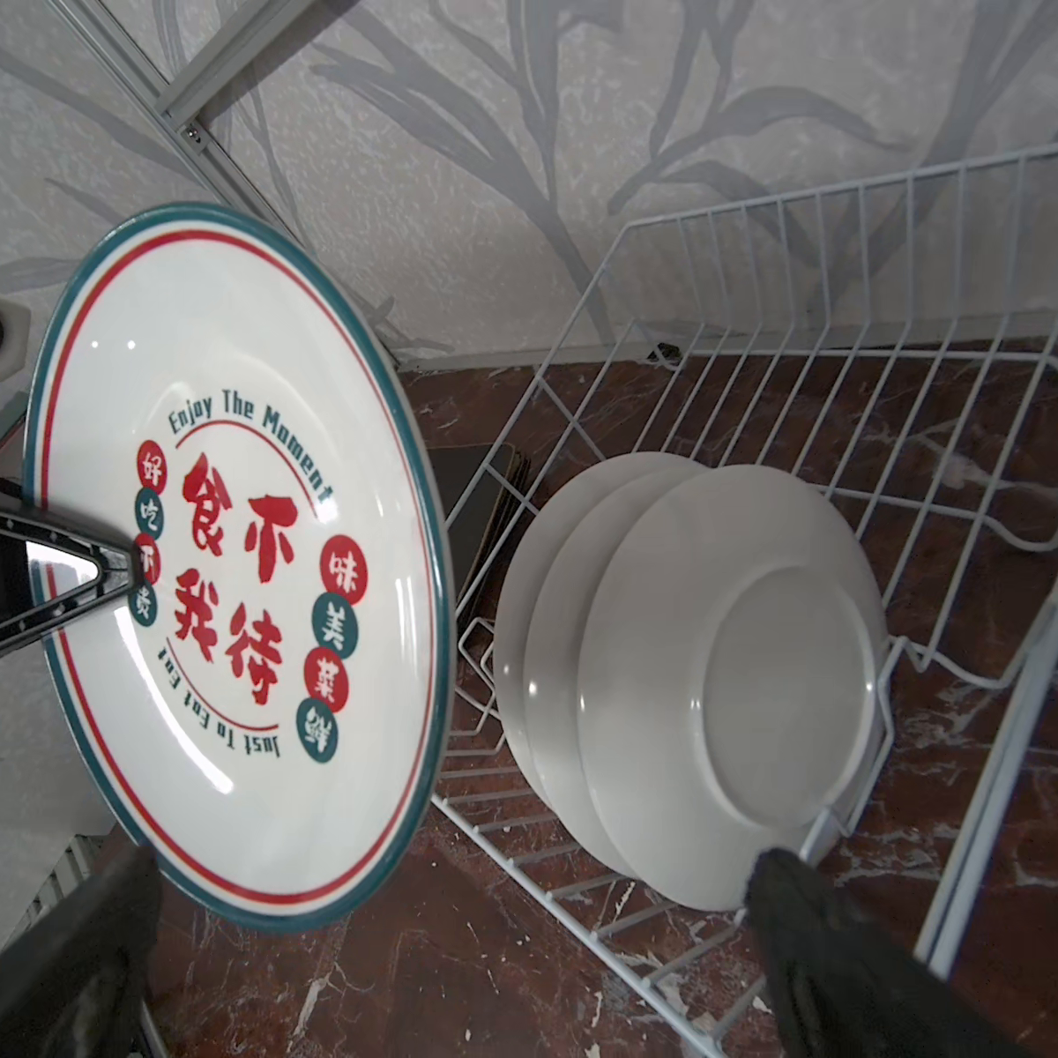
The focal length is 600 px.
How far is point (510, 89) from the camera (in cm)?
48.3
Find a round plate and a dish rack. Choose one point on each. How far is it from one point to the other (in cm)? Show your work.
Round plate: pixel (223, 435), depth ≈ 18.7 cm
Dish rack: pixel (940, 372), depth ≈ 41.1 cm
Gap across the image ≈ 41.9 cm
Depth gap = 41.1 − 18.7 = 22.4 cm
Distance = √(gap across the image² + depth gap²) = √(41.9² + 22.4²) = 47.5 cm
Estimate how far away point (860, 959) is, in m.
0.068
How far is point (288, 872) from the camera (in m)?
0.175
